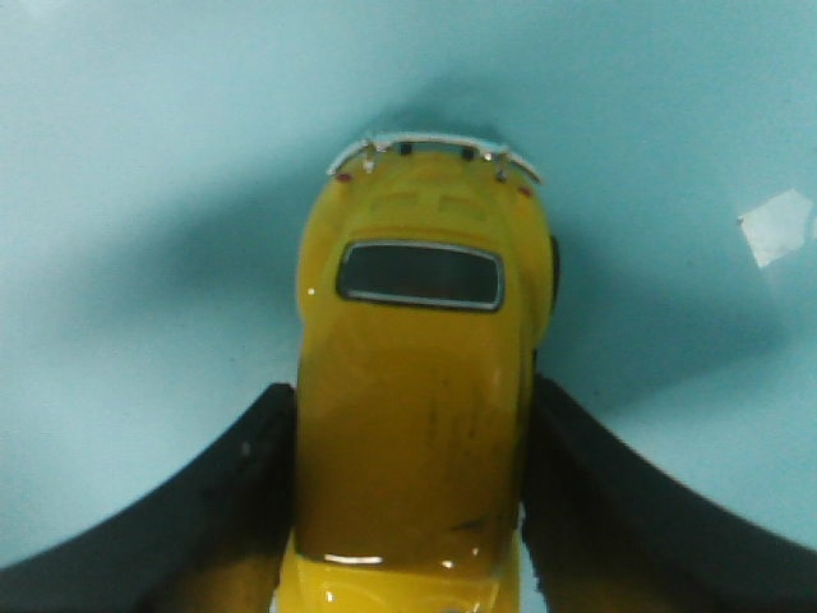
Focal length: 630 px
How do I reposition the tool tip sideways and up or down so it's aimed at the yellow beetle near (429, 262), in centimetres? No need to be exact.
0 right, then 4 up

